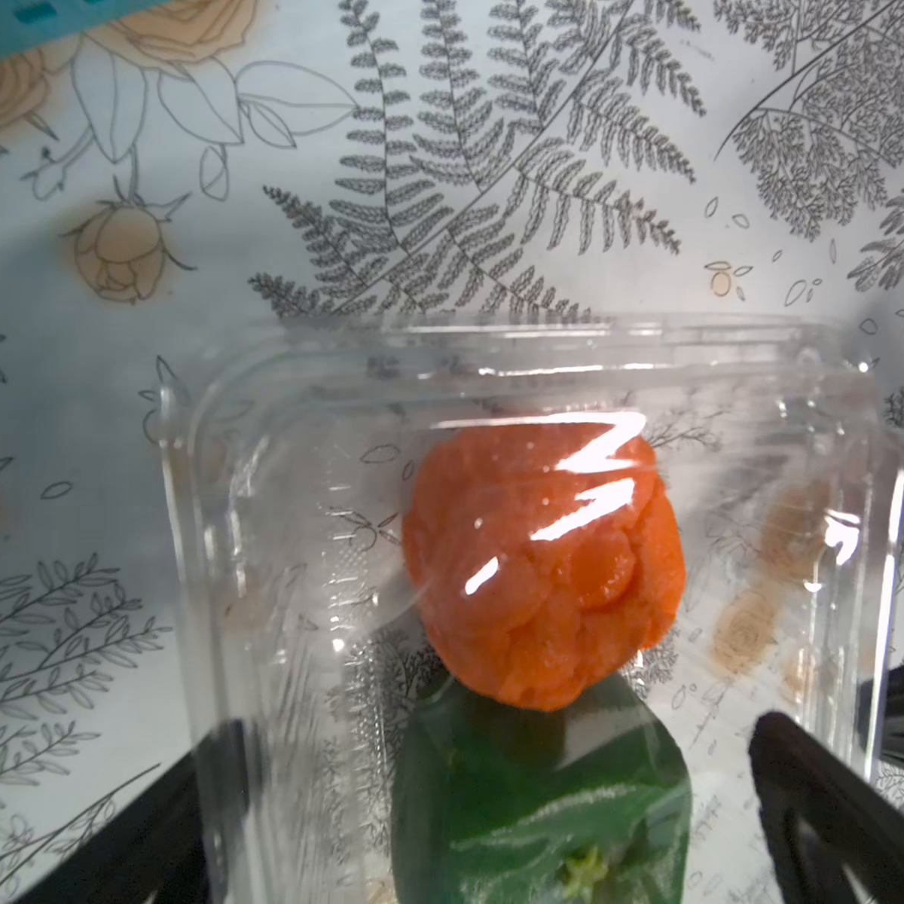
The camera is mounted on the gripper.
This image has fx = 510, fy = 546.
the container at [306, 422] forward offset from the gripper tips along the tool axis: 5.2 centimeters.
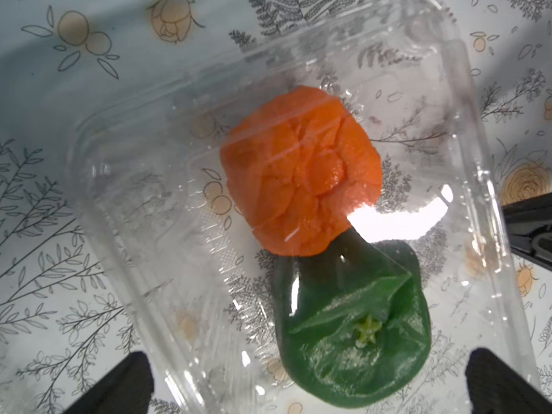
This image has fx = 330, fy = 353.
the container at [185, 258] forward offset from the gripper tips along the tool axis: 6.3 centimeters.
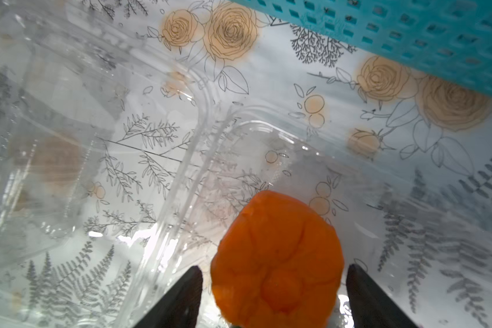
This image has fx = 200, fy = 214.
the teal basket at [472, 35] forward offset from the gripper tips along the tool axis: 2.3 centimeters.
